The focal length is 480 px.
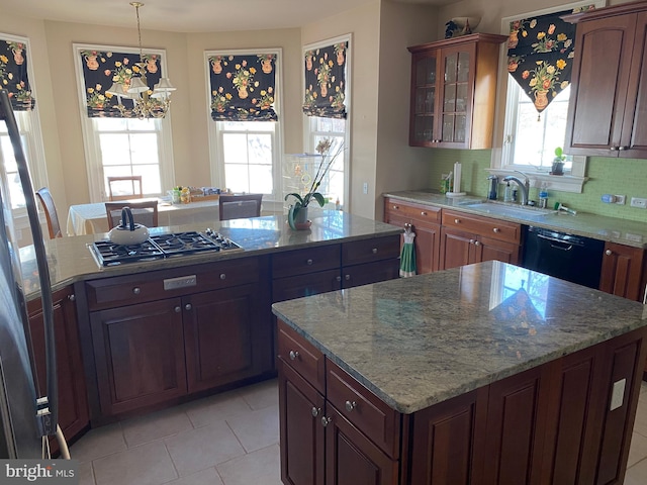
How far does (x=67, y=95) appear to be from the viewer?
5.49 meters

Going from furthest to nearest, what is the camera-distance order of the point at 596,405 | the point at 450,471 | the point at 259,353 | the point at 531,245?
1. the point at 531,245
2. the point at 259,353
3. the point at 596,405
4. the point at 450,471

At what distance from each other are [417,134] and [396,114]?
0.30m

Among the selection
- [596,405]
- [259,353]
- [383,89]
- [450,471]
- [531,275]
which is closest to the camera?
[450,471]

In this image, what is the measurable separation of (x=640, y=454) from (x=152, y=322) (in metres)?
2.54

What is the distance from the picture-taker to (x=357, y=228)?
3.23m

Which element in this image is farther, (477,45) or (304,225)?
(477,45)

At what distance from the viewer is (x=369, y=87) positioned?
488cm

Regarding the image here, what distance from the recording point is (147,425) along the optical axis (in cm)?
261

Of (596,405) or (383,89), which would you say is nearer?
(596,405)

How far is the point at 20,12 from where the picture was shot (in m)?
4.89

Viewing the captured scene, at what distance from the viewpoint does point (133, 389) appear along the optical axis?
254 centimetres

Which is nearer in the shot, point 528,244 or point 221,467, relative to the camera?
point 221,467

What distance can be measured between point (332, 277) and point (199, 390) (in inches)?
40.2

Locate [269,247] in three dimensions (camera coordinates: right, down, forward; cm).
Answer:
(-31, 3, 277)

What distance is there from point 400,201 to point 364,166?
58 centimetres

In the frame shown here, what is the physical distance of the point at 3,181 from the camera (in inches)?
38.2

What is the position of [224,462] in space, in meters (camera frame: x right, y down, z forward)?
(-0.48, 1.06, 2.32)

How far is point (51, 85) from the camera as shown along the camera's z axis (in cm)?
538

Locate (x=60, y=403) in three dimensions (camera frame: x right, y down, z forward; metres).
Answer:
(-1.24, 0.76, 2.27)

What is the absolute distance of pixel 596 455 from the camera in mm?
1835

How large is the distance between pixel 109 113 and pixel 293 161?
2.23m

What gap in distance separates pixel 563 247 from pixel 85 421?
123 inches
